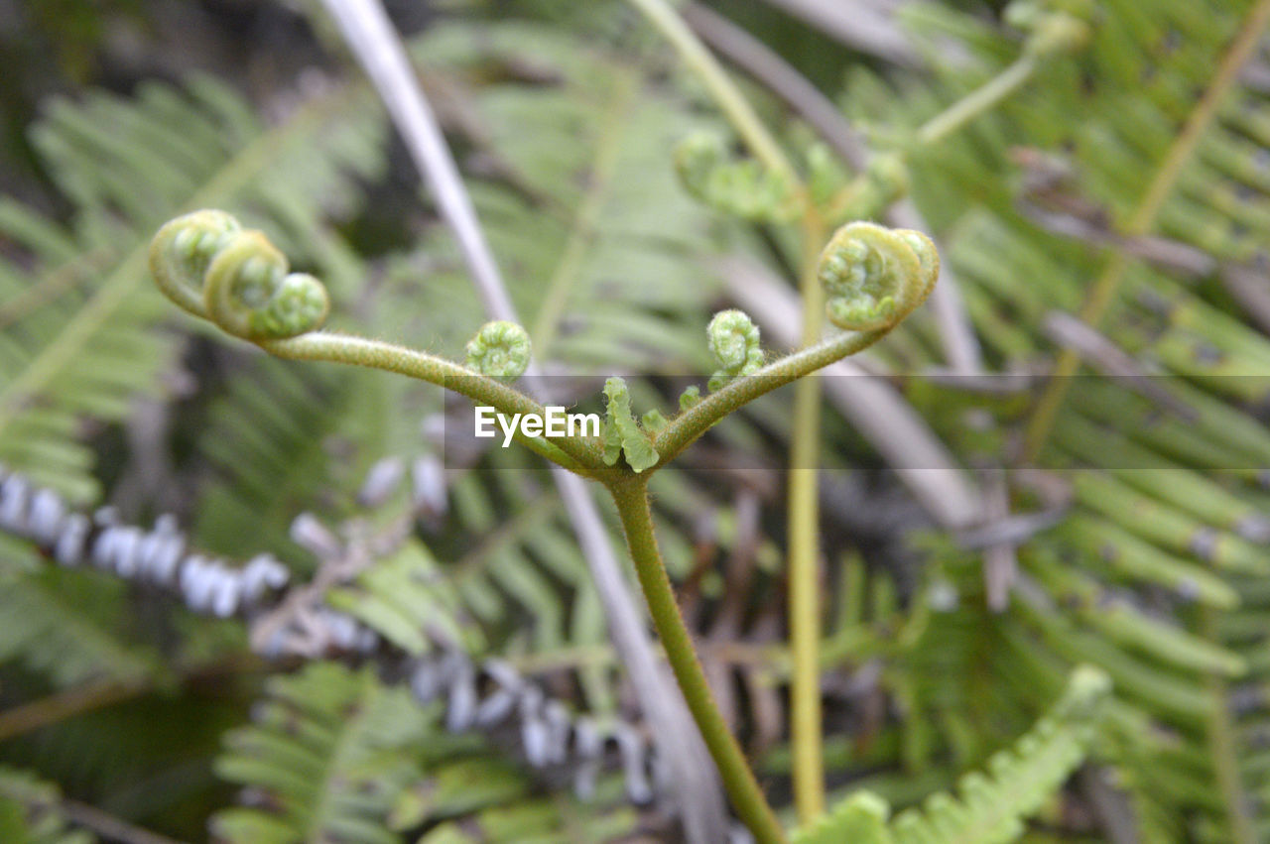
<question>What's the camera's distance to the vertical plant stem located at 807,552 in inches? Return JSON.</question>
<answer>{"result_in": 8}</answer>
